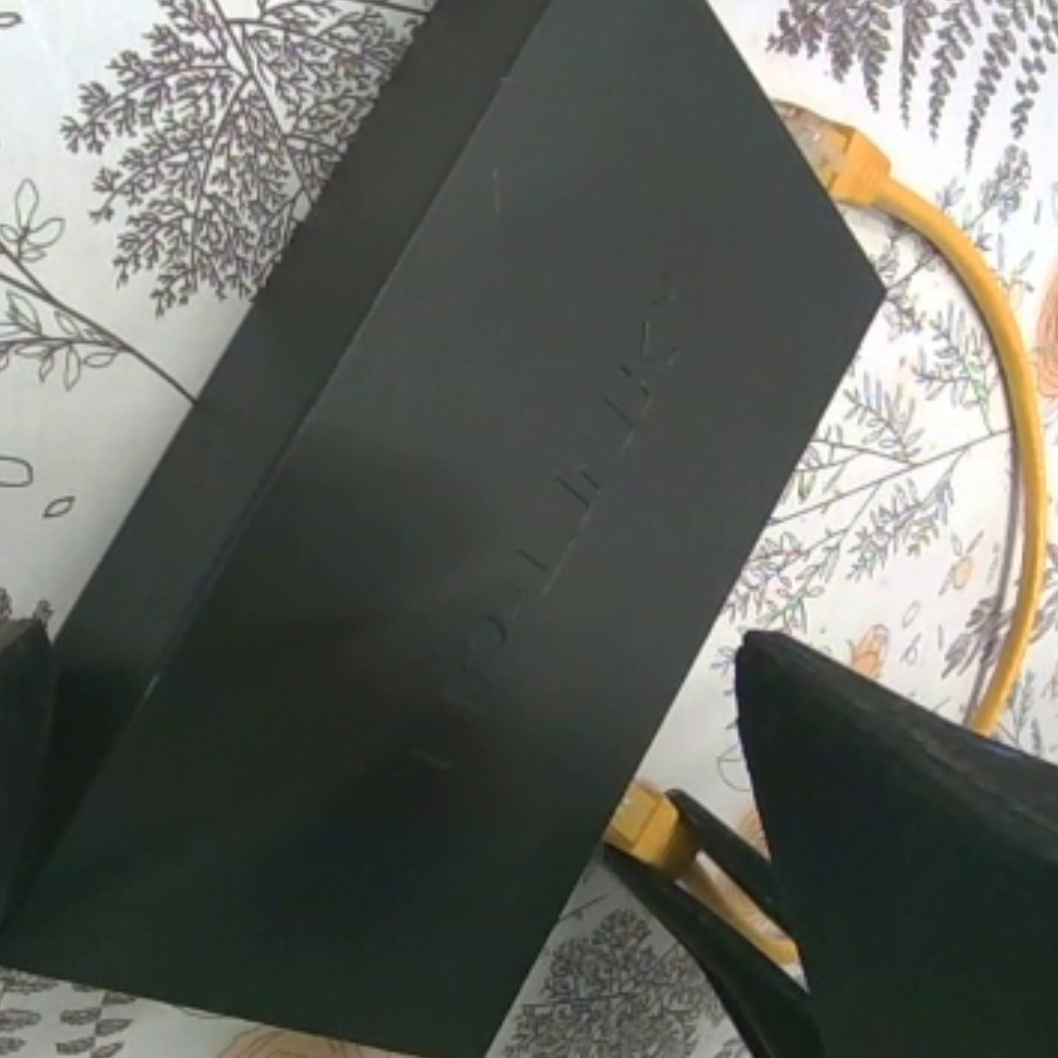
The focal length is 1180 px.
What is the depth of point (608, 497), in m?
0.180
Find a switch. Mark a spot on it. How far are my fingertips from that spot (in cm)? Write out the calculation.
Where the fingertips would meet: pixel (390, 655), depth ≈ 14.9 cm
Switch: pixel (485, 473), depth ≈ 16.2 cm
Forward = object depth − fingertip depth = 16.2 − 14.9 = 1.3 cm
Right of the fingertips ≈ 1.3 cm
Down from the fingertips ≈ -2.3 cm
Straight-line distance = √(forward² + right² + down²) = √(1.3² + 1.3² + (-2.3)²) = 2.9 cm
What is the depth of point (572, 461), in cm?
17.3
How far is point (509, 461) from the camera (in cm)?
16.5
